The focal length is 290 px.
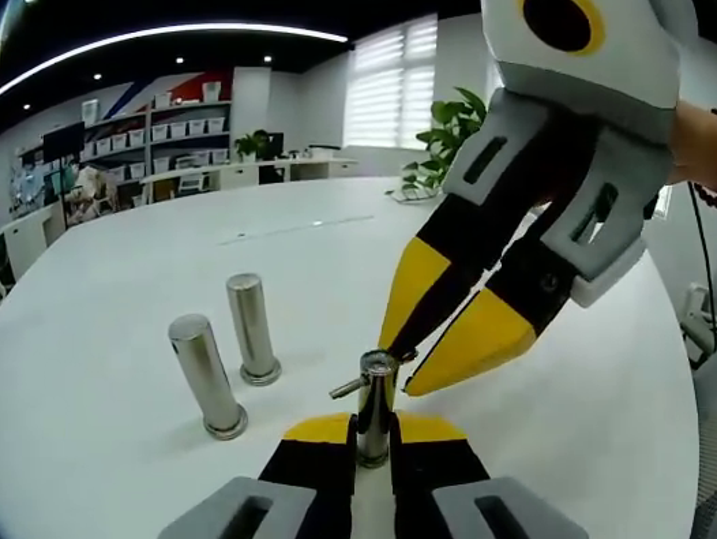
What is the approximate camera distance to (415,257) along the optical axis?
103 mm

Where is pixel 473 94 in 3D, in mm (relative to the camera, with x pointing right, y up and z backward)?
(328, 515, -682)

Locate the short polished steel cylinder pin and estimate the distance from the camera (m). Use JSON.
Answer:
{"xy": [376, 393], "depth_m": 0.096}

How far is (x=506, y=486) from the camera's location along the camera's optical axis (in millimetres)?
48

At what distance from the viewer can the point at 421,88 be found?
2.85 m

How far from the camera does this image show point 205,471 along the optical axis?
9.8cm

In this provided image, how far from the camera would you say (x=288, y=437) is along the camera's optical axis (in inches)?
3.10

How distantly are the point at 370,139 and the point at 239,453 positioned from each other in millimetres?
4127

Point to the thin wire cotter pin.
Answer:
(346, 388)

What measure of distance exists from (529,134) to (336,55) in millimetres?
5389

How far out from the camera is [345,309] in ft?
0.80

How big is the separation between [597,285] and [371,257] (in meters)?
0.30

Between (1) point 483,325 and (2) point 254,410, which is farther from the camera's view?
(2) point 254,410

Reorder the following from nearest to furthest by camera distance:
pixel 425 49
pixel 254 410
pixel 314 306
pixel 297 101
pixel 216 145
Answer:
pixel 254 410 < pixel 314 306 < pixel 425 49 < pixel 216 145 < pixel 297 101

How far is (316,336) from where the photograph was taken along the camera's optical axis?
8.11 inches

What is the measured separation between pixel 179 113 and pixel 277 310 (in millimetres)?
5495

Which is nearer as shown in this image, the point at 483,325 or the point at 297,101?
the point at 483,325

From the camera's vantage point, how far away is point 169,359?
166mm

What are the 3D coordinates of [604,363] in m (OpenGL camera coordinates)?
(0.210, -0.077, -0.169)
